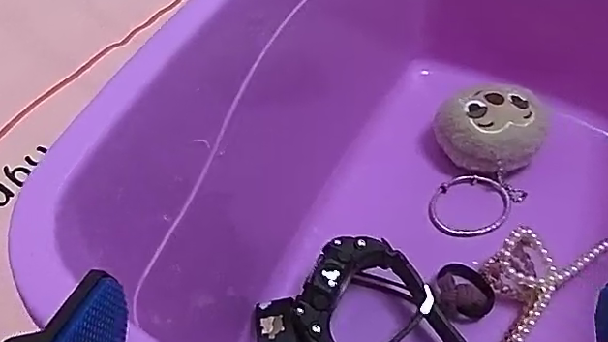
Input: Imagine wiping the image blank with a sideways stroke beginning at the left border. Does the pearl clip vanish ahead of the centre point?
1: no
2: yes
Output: 1
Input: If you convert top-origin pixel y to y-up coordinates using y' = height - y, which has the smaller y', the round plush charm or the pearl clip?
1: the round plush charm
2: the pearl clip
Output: 2
